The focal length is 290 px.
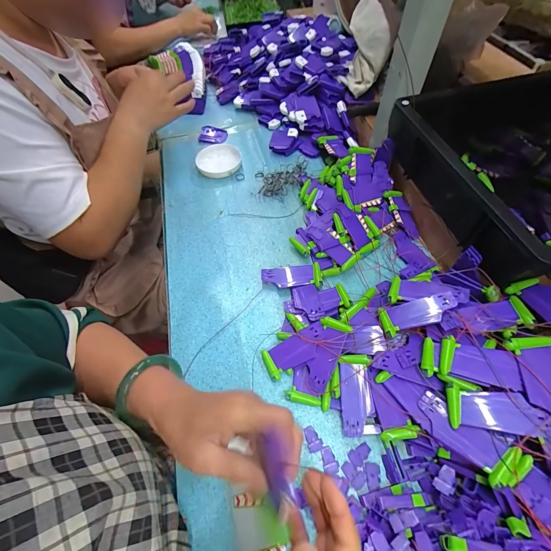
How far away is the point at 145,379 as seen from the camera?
0.29 metres

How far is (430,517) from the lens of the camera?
28.4 centimetres

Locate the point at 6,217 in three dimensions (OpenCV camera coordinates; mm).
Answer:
(-488, -106, 533)

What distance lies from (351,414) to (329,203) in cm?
33.4

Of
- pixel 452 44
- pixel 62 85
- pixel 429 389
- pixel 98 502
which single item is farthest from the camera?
pixel 452 44

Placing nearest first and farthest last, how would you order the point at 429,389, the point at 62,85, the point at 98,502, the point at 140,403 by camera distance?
1. the point at 98,502
2. the point at 140,403
3. the point at 429,389
4. the point at 62,85

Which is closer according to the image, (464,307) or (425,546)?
(425,546)

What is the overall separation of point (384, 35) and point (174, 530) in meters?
0.81

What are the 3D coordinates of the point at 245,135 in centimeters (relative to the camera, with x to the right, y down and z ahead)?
(-6.8, -32.0, 67.1)

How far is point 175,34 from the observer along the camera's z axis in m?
0.92

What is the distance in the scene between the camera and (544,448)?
27.3 cm

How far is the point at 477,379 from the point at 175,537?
338 mm

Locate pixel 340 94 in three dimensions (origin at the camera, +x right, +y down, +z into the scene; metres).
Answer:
(0.138, -0.385, 0.623)

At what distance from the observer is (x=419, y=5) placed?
0.36 metres

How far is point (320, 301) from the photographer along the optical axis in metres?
0.41

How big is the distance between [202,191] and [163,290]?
0.25m

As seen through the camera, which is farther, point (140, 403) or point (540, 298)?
point (540, 298)

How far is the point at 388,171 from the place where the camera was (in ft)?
1.69

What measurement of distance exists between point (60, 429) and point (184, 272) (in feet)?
0.93

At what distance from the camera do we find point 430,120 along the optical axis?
1.511 ft

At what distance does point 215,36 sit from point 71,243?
91.8 cm

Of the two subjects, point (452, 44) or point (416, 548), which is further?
point (452, 44)

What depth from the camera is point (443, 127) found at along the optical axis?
473 mm
